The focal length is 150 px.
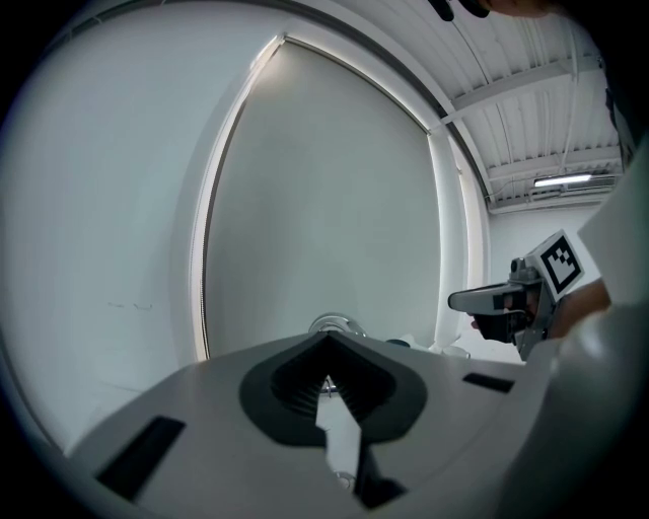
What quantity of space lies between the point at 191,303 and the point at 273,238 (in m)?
0.271

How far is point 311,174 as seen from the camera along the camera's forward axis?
1.602 feet

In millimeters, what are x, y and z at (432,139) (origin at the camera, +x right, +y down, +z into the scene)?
(1046, -1169, 1078)

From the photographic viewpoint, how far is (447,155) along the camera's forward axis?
99.1cm

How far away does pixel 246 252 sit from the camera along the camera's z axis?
0.387 meters

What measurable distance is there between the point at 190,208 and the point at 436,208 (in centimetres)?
148.6

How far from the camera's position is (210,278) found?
0.337m

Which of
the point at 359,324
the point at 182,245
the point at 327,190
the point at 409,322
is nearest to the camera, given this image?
the point at 182,245

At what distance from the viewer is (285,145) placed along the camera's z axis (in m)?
0.437

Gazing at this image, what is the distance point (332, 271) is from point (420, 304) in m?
0.732

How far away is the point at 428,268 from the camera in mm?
935

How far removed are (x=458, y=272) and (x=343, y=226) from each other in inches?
42.65

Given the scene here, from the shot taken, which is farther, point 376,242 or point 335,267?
point 376,242

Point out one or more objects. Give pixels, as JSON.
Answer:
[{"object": "tap", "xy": [335, 326]}]

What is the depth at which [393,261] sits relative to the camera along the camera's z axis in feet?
2.336

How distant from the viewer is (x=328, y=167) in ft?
1.714

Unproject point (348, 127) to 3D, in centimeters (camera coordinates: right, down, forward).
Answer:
(10.9, -61.8, 58.2)

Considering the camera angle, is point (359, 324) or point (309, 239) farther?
point (359, 324)
